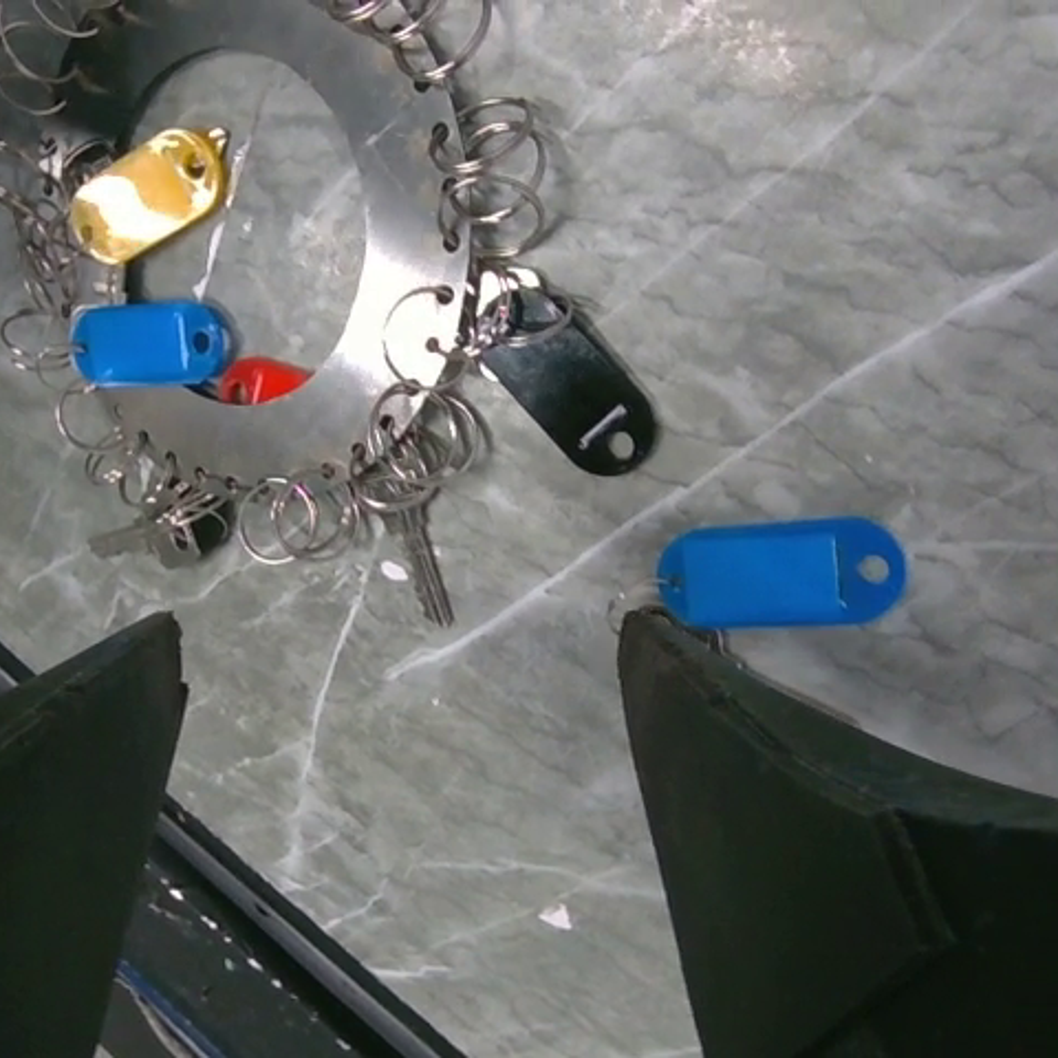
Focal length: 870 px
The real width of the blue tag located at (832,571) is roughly 22 millimeters.
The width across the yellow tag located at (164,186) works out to 23 millimeters.
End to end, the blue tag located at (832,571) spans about 48 millimeters.
